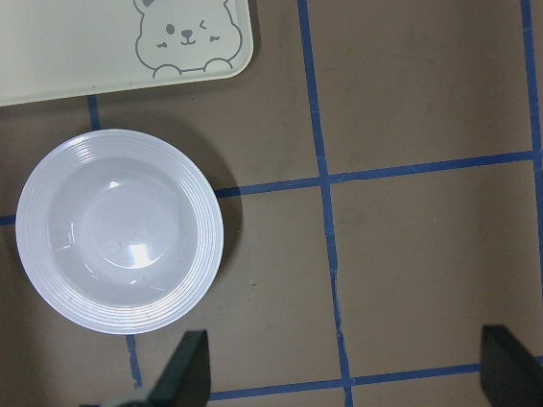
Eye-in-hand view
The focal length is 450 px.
Operator: Tell me how wide the plate seen at (x=120, y=229) is. (in inches)
Robot: Something like 8.6 in.
